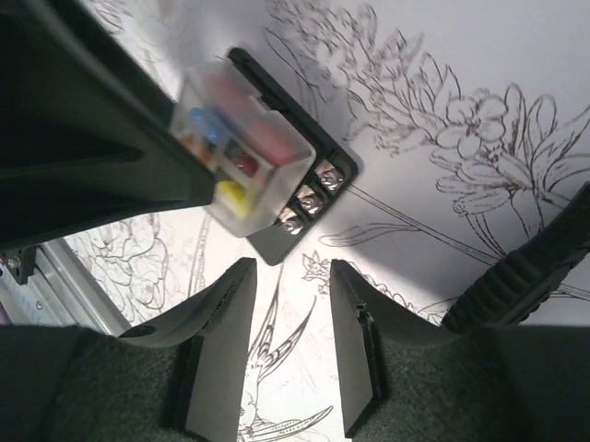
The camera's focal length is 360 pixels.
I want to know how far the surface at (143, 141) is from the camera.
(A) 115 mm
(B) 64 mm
A
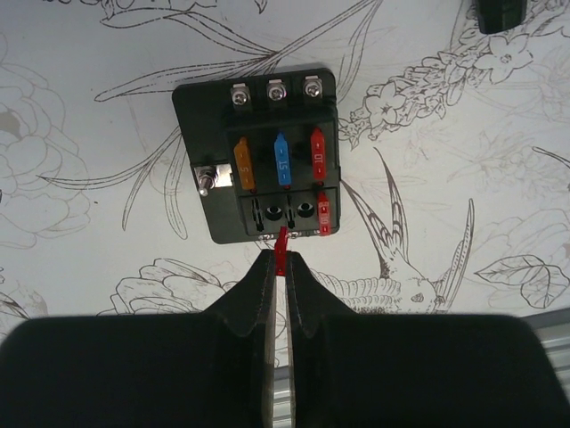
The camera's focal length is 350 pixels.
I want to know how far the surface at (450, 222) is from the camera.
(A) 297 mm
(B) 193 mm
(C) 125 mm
B
